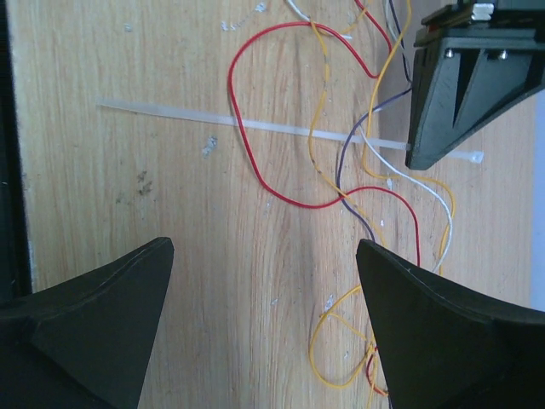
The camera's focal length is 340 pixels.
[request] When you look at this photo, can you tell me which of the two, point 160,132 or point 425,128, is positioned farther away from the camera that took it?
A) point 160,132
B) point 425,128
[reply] B) point 425,128
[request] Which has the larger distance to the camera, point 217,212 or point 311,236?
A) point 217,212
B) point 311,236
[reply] B) point 311,236
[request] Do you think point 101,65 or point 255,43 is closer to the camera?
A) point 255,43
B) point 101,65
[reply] B) point 101,65
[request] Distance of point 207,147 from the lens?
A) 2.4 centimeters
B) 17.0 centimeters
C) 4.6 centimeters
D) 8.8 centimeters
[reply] B) 17.0 centimeters
